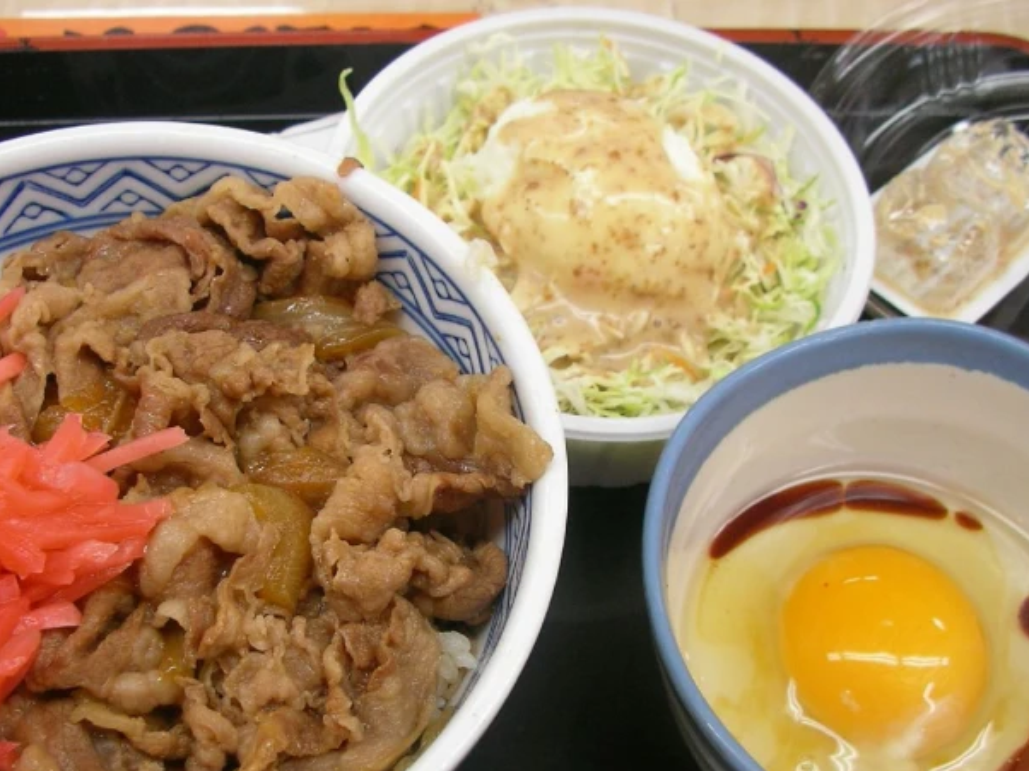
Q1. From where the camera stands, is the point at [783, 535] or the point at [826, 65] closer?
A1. the point at [783, 535]

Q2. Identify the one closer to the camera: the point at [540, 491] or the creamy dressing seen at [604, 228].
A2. the point at [540, 491]

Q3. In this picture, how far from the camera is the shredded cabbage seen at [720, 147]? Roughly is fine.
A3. approximately 0.35 m

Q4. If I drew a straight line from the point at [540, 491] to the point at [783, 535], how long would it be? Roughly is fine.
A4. approximately 0.06 m

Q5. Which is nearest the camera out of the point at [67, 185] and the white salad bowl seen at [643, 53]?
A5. the point at [67, 185]

